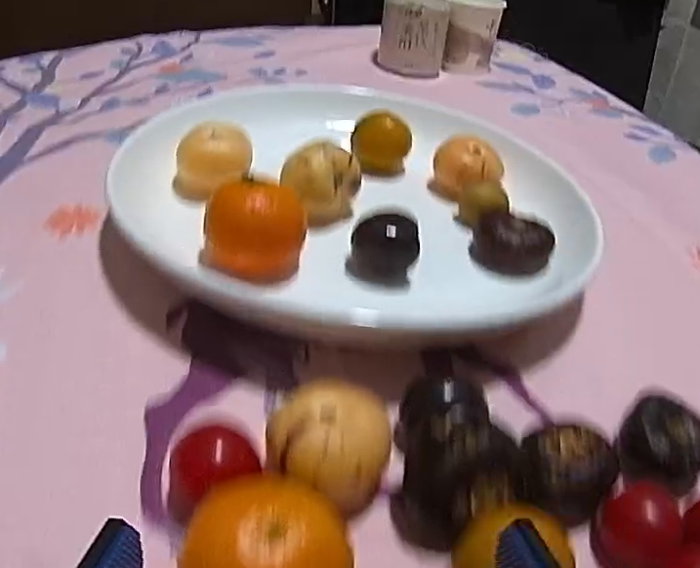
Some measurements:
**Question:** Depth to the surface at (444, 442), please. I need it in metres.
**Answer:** Estimated at 0.176 m.

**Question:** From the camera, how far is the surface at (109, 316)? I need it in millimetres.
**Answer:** The depth is 249 mm.

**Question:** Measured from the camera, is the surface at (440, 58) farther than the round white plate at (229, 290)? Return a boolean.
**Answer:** true

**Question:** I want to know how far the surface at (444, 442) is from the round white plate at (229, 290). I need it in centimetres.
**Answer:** They're about 9.4 cm apart.

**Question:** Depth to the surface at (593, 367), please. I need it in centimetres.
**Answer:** Depth: 26.1 cm.

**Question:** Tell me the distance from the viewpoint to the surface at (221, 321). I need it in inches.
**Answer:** Estimated at 10.0 in.

